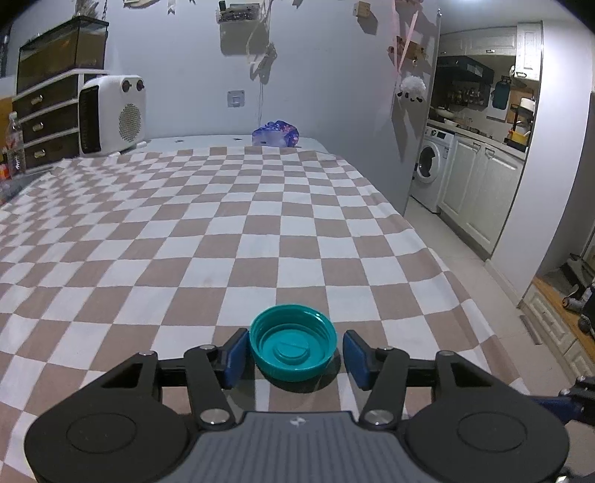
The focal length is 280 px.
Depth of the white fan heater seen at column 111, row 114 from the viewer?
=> 50.5 cm
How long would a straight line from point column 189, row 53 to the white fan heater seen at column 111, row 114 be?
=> 36.4 cm
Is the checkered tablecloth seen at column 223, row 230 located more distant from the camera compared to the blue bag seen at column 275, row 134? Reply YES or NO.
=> NO
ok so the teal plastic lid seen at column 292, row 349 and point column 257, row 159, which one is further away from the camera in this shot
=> point column 257, row 159
